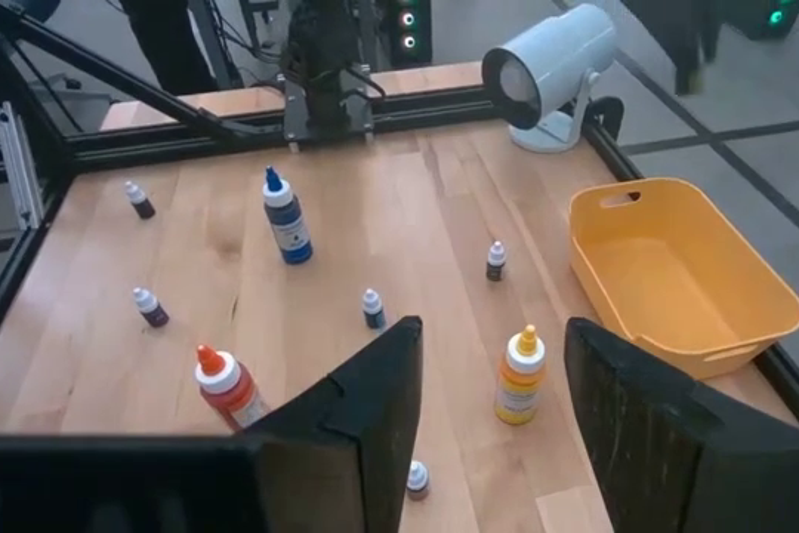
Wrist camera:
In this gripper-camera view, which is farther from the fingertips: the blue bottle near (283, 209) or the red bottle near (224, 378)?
the blue bottle

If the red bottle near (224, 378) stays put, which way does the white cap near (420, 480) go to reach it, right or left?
left

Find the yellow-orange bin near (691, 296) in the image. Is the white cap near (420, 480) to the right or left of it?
left

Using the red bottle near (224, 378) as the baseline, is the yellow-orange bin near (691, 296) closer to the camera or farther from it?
farther

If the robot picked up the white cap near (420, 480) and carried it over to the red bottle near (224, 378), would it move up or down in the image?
up

